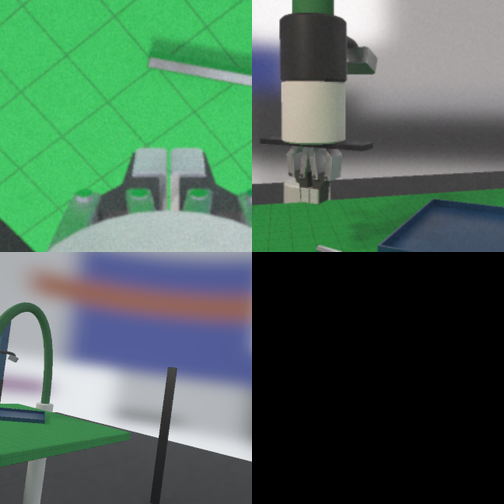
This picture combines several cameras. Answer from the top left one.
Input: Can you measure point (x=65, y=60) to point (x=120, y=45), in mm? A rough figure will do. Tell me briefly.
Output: Looks like 26 millimeters.
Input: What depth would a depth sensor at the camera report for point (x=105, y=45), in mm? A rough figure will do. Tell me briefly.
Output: I'd say 225 millimeters.
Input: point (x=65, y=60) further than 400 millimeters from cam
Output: no
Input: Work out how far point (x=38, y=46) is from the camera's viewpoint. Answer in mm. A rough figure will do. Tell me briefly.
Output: It's 228 millimeters away.
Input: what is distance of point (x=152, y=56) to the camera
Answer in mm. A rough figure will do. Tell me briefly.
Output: I'd estimate 218 millimeters.
